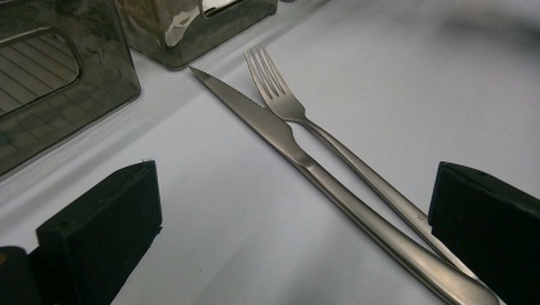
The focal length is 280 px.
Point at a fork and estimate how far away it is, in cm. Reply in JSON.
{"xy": [284, 104], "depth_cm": 20.0}
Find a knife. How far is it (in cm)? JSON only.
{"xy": [456, 289], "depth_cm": 12.6}
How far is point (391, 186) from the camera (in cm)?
16.3
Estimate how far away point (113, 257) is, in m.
0.067
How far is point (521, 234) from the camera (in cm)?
6.1
